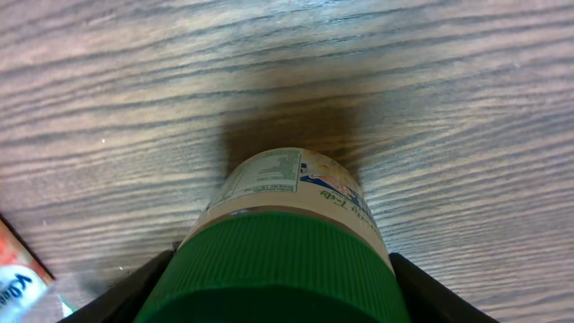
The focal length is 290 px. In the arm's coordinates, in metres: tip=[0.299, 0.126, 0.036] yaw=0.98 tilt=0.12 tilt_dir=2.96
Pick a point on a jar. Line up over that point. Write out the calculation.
Jar: at (287, 180)
Where the gripper would land: (289, 204)
Offset right in the image ~ 0.001 m
Offset up in the image ~ 0.027 m
Image right, in the arm's axes = (cos(yaw), sin(yaw)) = (cos(0.98), sin(0.98)) = (0.557, 0.830)
Image up, in the arm's axes = (-sin(yaw), cos(yaw)) = (-0.830, 0.557)
Move = offset right * image right + offset up * image up = 0.001 * (0.557, 0.830) + 0.027 * (-0.830, 0.557) = (-0.022, 0.016) m
Target = tip + move = (0.299, 0.126) + (-0.022, 0.016) = (0.277, 0.142) m
Length of the move = sqrt((-0.022)**2 + 0.016**2) = 0.027 m
Lined up to begin with (within 0.02 m)? 0.027 >= 0.02, so no
